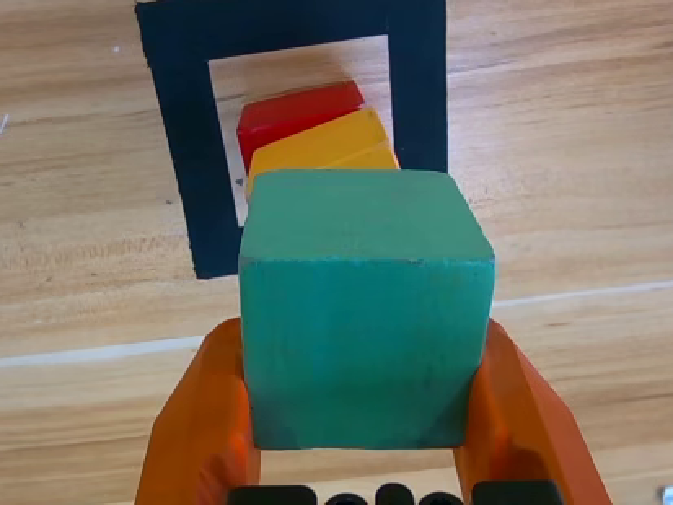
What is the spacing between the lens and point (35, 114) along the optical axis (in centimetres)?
22.7

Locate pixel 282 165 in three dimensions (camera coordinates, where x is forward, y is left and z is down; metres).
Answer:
(0.180, 0.015, -0.024)

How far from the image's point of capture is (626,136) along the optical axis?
0.245 meters

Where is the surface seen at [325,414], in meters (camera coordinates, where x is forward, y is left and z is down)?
(0.110, 0.002, 0.028)

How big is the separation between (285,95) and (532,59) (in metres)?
0.087

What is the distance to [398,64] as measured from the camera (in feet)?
0.750

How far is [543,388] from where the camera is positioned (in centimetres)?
10.6

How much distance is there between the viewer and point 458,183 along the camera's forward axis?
0.816 feet

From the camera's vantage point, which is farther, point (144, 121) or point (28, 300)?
point (28, 300)

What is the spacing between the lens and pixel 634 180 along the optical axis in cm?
25.3

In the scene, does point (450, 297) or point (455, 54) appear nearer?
point (450, 297)

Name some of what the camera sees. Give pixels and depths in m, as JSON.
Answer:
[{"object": "green cube", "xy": [367, 308], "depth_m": 0.101}]

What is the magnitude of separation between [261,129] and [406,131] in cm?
6.5

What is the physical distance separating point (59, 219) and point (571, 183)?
197mm

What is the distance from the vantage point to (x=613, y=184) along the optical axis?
0.253 meters

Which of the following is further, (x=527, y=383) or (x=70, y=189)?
(x=70, y=189)

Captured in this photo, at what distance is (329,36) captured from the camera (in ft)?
0.733

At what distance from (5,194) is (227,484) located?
0.621 ft
